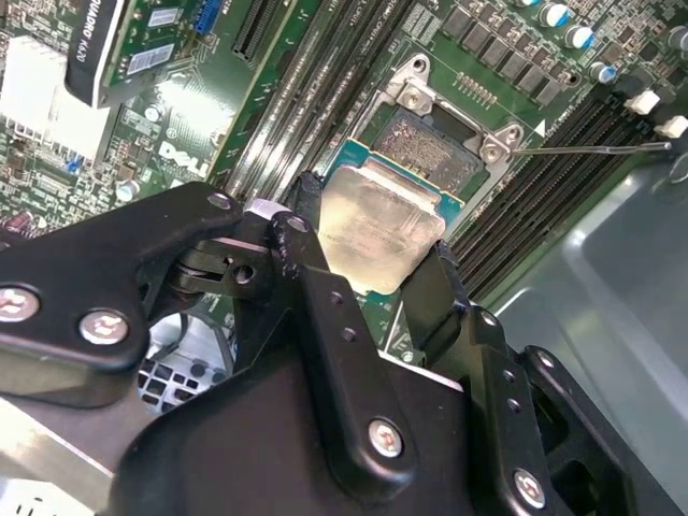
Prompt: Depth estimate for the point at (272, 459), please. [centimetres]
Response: 5.8 centimetres

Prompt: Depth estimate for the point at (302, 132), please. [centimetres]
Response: 20.1 centimetres

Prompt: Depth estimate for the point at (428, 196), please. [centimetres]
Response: 14.1 centimetres

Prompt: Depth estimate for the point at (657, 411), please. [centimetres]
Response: 15.2 centimetres

